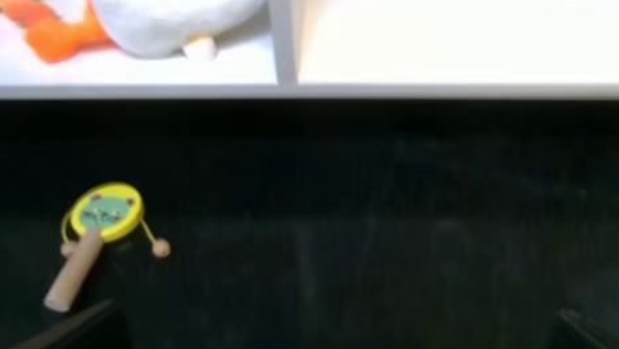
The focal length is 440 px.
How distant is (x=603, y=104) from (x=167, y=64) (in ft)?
1.240

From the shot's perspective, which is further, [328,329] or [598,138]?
[598,138]

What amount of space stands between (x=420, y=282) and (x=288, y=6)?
0.196m

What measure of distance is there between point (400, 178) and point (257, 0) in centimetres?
16.9

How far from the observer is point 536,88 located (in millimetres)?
298

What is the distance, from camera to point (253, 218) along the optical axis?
1.095ft

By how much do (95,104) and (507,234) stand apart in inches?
15.10

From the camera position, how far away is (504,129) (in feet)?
1.230

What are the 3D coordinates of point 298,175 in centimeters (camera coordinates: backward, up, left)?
(-35.7, -0.1, 0.8)

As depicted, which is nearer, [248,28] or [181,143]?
[248,28]

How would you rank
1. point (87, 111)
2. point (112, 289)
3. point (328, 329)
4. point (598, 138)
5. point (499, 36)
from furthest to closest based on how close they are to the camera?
1. point (87, 111)
2. point (598, 138)
3. point (499, 36)
4. point (112, 289)
5. point (328, 329)

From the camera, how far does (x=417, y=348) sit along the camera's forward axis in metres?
0.265

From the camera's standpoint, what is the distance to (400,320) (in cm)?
27.7

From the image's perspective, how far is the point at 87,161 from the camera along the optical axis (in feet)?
1.260

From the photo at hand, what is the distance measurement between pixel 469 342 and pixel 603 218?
5.85 inches

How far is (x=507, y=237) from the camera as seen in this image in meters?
0.309

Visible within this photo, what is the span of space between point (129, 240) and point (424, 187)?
0.741 feet

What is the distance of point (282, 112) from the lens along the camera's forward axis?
1.334 feet

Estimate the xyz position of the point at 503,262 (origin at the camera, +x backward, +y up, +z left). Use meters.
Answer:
(-0.296, -0.062, -0.135)

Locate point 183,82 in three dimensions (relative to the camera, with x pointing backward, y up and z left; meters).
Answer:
(-0.305, 0.063, 0.085)

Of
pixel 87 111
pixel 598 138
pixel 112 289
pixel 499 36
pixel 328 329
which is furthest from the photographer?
pixel 87 111

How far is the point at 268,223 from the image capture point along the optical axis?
0.330m

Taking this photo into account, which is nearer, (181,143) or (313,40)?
(313,40)
